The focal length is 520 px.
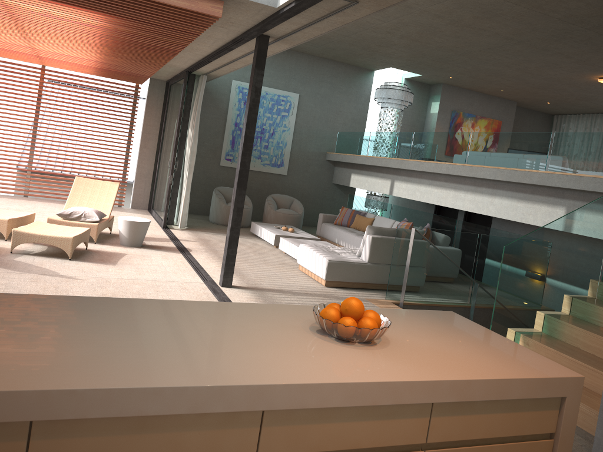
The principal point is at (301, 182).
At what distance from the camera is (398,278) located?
265 inches

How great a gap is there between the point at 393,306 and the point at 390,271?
0.50m

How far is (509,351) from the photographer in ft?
7.18

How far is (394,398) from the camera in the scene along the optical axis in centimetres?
168

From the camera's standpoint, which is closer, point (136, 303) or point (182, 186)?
point (136, 303)

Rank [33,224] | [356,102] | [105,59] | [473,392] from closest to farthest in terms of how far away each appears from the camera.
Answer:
[473,392]
[33,224]
[105,59]
[356,102]

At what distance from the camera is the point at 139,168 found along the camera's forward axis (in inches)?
461

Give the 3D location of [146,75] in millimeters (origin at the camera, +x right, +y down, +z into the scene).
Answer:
(-2902, -2008, 9732)

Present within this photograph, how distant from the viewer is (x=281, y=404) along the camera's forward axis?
1530 mm

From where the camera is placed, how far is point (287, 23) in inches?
209

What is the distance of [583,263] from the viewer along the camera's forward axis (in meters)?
4.98

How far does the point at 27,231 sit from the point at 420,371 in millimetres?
5735

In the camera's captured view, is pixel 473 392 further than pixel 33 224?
No

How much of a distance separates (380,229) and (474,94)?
8725mm

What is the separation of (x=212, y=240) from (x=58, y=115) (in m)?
10.1

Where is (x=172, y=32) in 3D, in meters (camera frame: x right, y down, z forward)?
(-1.43, -1.66, 5.77)

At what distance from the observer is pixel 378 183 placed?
37.7 ft

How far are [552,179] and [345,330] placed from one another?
5.96 m

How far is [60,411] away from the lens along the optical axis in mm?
1298

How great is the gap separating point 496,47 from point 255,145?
230 inches

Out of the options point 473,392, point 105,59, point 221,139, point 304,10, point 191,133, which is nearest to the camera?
point 473,392

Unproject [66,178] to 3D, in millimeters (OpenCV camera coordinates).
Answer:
(-5069, -80, 11212)

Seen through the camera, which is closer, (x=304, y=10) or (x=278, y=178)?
(x=304, y=10)
